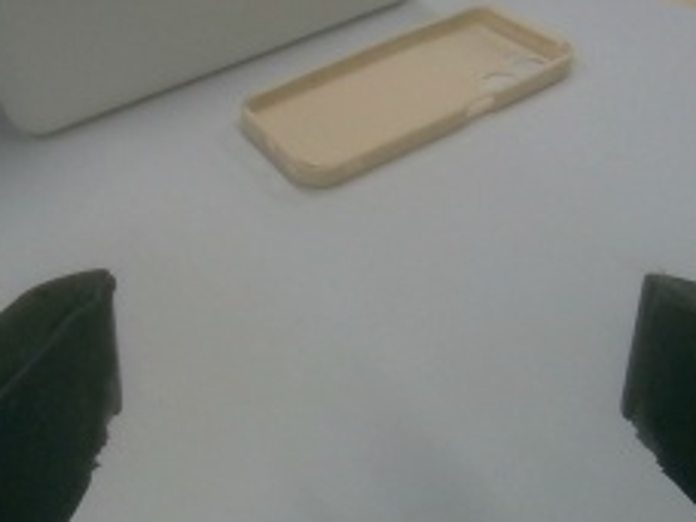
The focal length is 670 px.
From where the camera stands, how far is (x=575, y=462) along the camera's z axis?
20.6 centimetres

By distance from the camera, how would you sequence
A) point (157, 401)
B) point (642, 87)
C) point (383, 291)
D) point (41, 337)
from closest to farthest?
point (41, 337) → point (157, 401) → point (383, 291) → point (642, 87)

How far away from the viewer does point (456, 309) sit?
250 mm

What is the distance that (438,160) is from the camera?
313 mm

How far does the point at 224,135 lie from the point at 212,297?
0.11 m

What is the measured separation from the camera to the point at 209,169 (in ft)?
1.05

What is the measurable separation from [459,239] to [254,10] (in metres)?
0.19

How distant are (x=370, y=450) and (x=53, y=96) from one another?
0.818 ft

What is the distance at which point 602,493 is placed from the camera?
0.653 feet

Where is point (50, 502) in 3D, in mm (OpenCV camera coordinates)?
(-34, 27, 72)

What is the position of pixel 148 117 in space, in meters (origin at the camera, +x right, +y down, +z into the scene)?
(-0.109, -0.078, 0.357)

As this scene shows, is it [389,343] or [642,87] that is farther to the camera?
[642,87]

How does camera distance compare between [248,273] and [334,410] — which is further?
[248,273]

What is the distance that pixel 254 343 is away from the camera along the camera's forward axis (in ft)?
0.81

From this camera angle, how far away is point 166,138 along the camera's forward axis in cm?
34.2

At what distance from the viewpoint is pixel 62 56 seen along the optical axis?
12.82 inches

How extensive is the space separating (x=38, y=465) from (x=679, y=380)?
0.08m

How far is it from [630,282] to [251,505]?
6.28 inches

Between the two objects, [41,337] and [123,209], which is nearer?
[41,337]

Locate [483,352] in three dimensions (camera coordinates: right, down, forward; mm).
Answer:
(47, 32, 237)

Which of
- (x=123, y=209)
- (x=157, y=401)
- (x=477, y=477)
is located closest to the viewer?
(x=477, y=477)

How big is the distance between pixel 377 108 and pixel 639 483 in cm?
21.7

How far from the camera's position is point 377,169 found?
0.31 m
